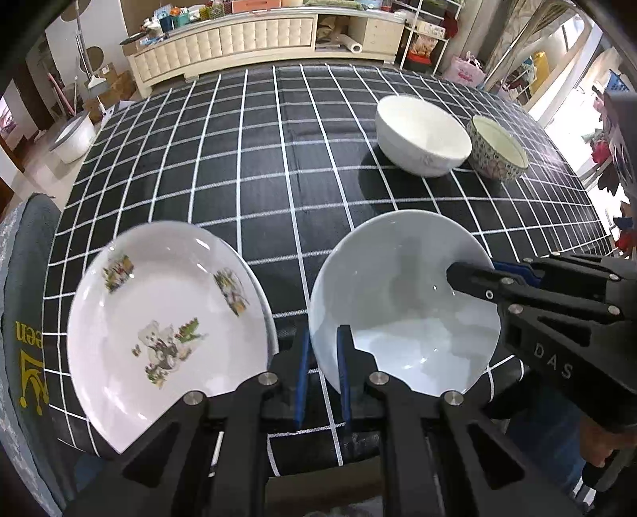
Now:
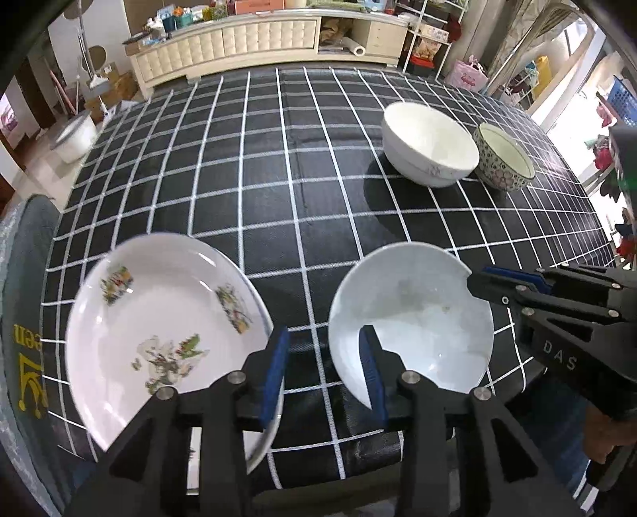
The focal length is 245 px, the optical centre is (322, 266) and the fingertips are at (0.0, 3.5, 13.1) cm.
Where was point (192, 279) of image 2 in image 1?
[192, 265]
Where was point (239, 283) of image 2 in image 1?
[238, 267]
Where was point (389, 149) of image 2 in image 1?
[382, 140]
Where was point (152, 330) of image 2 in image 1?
[152, 316]
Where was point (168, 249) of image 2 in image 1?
[169, 236]
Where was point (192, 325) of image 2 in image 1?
[191, 309]
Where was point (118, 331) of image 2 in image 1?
[118, 318]
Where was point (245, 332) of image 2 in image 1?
[242, 314]
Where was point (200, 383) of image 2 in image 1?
[200, 368]
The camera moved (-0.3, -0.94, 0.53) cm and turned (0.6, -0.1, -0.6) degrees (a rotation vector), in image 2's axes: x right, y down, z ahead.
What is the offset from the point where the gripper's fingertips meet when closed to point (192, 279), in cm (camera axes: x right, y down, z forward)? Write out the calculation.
Same point in image 1: (192, 265)
Lens distortion: too large to triangulate
Depth by eye ~ 15.5 cm
Right of the camera ~ -9.2 cm
Down from the camera ~ 0.9 cm
From the fingertips = (right, down, depth) - fingertips = (-9.2, 0.9, 15.5) - (0.0, 3.5, 13.1) = (-9.2, -2.6, 2.4) cm
Between the fingers? no
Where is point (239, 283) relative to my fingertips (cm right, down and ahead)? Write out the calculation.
Same point in image 1: (238, 267)
Lens distortion: too large to triangulate
Depth by eye ~ 13.9 cm
Right of the camera ~ -4.9 cm
Down from the camera ~ 1.0 cm
From the fingertips = (right, down, depth) - fingertips = (-4.9, 1.0, 13.9) - (0.0, 3.5, 13.1) = (-4.9, -2.5, 0.8) cm
Between the fingers? no
